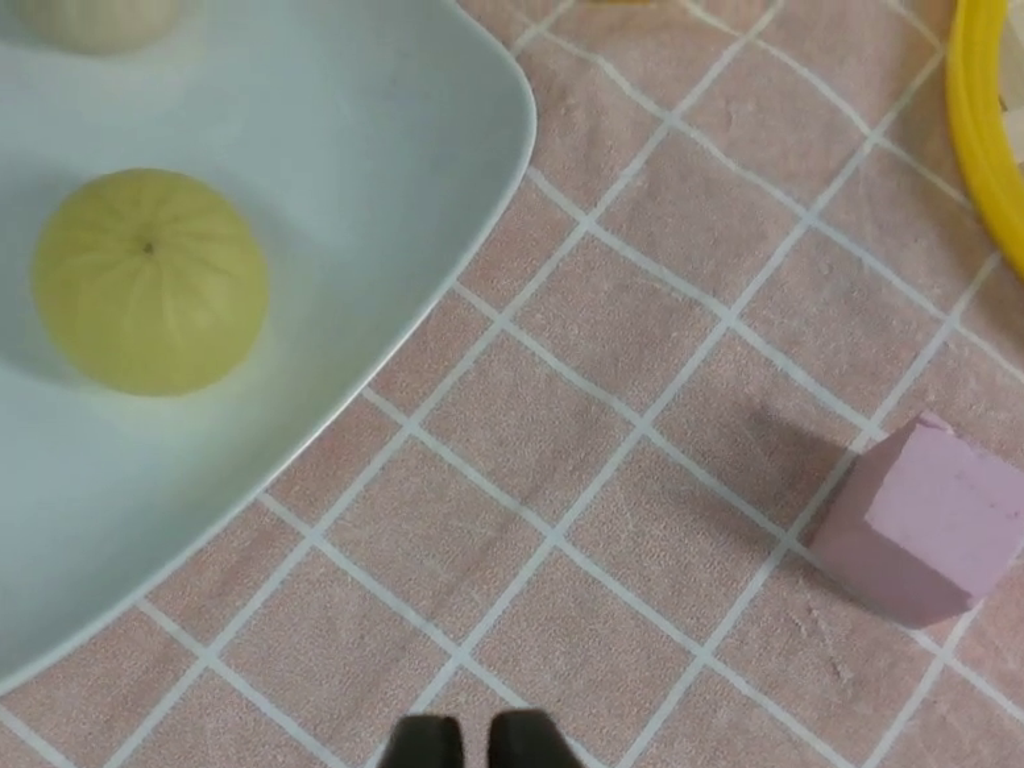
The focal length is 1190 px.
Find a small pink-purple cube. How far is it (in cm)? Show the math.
Position in the image: (927, 524)
Opposite edges: (874, 604), (975, 448)
Size in the image = √((975 − 874)² + (604 − 448)²) = 186 px
Real size ≈ 4.5 cm
Distance = focal length × real size / size in the image = 1190 × 4.5 / 186 = 28.8 cm
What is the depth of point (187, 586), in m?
0.300
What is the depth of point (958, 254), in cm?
34.2
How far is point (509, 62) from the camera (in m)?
0.322
